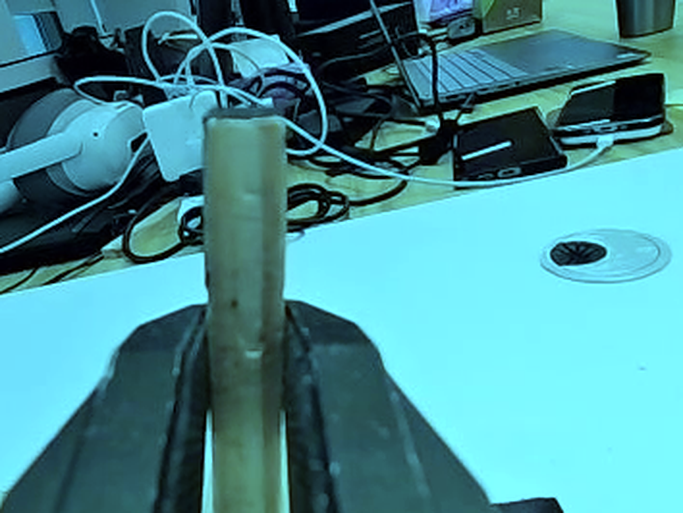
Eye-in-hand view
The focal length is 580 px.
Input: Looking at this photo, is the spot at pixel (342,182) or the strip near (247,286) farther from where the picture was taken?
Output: the spot at pixel (342,182)
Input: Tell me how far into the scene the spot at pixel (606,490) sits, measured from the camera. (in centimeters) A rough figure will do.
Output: 20 cm
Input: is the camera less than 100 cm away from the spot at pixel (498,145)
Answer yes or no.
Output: yes
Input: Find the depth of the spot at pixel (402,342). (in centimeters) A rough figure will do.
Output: 29 cm
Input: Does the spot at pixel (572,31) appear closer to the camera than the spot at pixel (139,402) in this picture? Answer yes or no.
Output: no
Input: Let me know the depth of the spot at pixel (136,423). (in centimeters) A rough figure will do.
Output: 6 cm
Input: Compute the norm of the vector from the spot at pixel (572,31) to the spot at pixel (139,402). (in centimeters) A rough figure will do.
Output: 106 cm
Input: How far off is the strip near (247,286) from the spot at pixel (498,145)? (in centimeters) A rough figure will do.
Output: 48 cm
